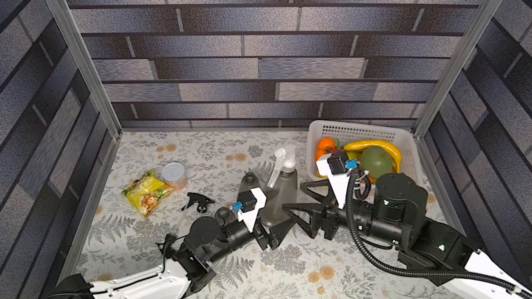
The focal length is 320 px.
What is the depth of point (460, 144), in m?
1.04
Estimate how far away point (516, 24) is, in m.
0.82
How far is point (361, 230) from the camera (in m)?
0.54
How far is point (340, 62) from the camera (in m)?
1.06
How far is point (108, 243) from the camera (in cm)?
94.1
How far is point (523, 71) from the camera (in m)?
0.79
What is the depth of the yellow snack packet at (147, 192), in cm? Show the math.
Edges: (133, 204), (161, 180)
Physical span ≈ 11.1 cm
Span in the image = √((161 − 133)² + (204 − 180)²) = 37 px
Distance from the camera = focal length × physical span ÷ span in the image = 320 × 11.1 ÷ 37 = 96.0 cm
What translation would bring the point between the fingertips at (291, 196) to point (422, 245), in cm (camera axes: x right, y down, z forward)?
17.8, 5.5, -14.7
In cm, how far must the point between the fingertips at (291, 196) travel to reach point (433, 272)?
26.2
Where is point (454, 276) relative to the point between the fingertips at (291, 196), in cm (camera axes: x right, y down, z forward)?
20.6, 9.1, -17.7
